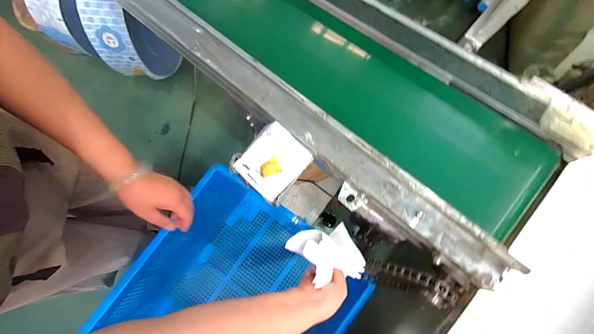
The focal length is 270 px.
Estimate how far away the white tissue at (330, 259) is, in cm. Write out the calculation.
Opposite edges: (284, 244), (364, 271)
Real size ≈ 14.6 cm
Apparent size = √((364 − 284)² + (271 − 244)²) = 84 px
Distance = focal length × real size ÷ apparent size = 270 × 14.6 ÷ 84 = 46.9 cm
